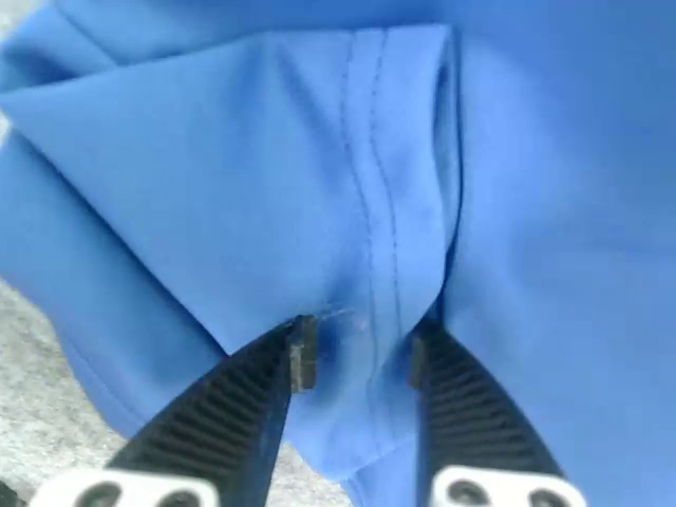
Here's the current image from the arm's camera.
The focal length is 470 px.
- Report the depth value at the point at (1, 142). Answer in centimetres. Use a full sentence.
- The z-distance from the camera to the point at (1, 142) is 11.0 cm.
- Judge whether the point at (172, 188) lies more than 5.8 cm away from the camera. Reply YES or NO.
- YES
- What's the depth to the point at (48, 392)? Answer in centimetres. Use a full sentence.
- Looking through the camera, the point at (48, 392) is about 16.3 cm away.
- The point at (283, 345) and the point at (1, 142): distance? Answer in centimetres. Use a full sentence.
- The actual distance between the point at (283, 345) and the point at (1, 142) is close to 8.1 cm.
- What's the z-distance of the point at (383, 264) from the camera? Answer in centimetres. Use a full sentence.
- In this image, the depth of the point at (383, 264) is roughly 12.2 cm.
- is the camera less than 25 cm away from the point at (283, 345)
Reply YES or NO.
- YES
